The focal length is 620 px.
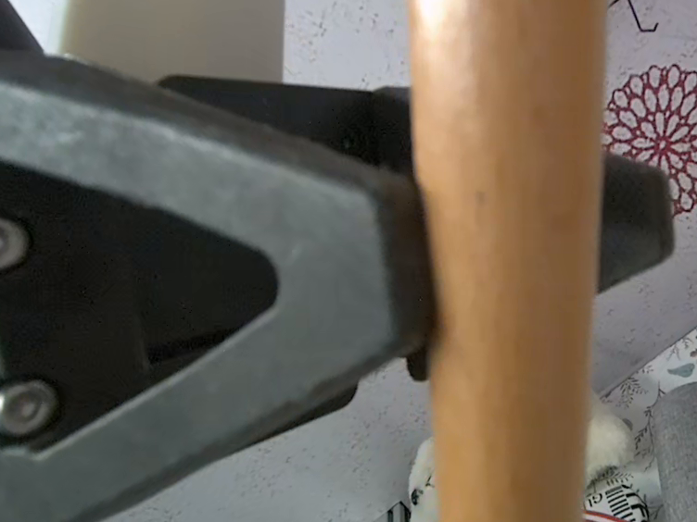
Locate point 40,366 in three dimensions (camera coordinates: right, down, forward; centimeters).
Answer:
(-3.9, 1.3, 9.6)

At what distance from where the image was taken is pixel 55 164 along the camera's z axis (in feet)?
0.270

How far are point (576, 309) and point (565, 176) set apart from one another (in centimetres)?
1.2

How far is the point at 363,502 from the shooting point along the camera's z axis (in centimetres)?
80.1

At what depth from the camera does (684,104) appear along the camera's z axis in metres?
0.652

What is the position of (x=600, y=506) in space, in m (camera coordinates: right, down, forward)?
(0.208, 0.192, 0.483)

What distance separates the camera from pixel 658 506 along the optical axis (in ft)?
1.598

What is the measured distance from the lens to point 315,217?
6.4 cm

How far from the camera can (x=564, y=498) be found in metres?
0.059

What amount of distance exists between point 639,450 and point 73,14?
57.9 centimetres

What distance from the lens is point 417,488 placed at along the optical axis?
1.953ft

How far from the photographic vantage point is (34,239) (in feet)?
0.306

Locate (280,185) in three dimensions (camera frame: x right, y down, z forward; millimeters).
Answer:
(-6, -7, 66)

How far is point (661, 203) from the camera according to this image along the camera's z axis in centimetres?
10.0
